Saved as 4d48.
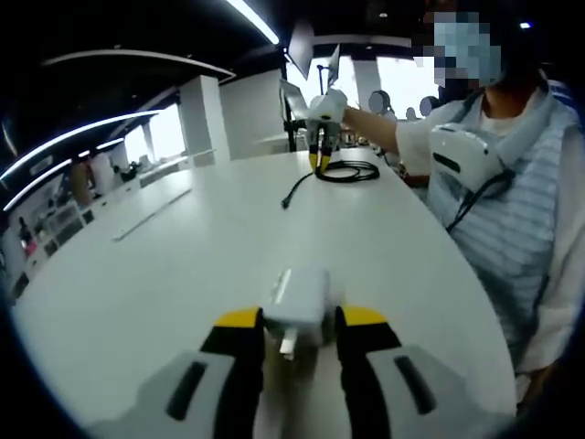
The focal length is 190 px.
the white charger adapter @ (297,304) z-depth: 10 cm.
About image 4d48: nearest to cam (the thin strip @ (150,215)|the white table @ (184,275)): The white table.
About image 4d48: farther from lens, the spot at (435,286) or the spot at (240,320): The spot at (435,286).
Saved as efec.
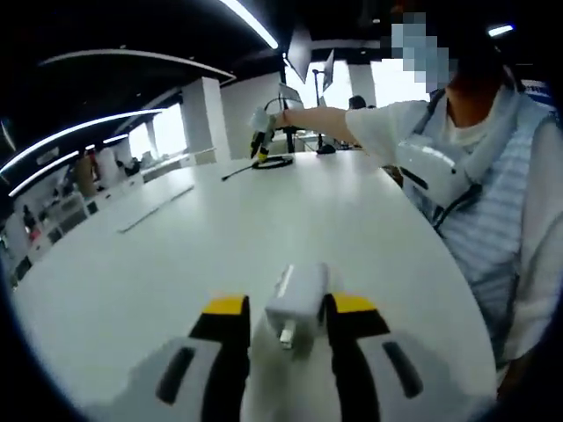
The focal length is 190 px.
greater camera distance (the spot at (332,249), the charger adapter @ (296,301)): The spot at (332,249).
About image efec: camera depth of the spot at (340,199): 32 cm.
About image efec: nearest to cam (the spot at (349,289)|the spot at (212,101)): The spot at (349,289).
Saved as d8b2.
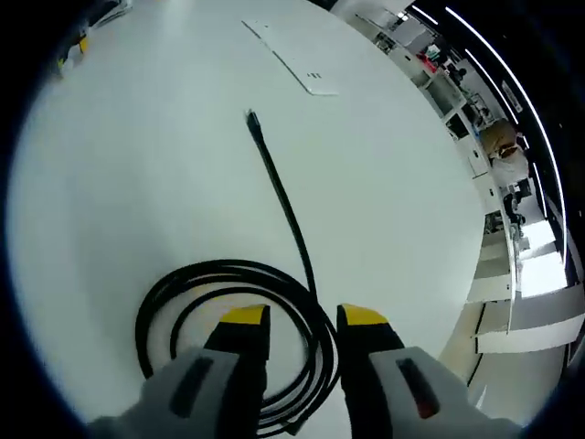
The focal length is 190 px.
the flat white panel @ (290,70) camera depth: 21 cm.
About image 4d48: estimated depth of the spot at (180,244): 25 cm.
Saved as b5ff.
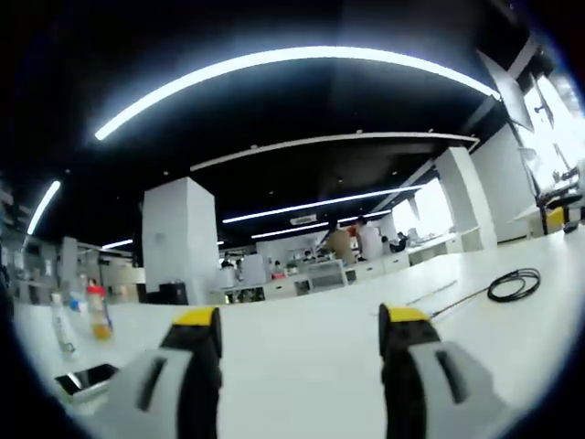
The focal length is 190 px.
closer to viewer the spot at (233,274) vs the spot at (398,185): The spot at (233,274).
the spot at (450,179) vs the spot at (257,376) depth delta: 321 cm.
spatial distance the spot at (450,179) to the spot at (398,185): 195 cm.
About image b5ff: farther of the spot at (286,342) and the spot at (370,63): The spot at (370,63).
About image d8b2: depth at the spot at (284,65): 21 cm.
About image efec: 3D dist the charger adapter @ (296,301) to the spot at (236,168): 72 cm.
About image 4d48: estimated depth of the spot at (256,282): 17 cm.
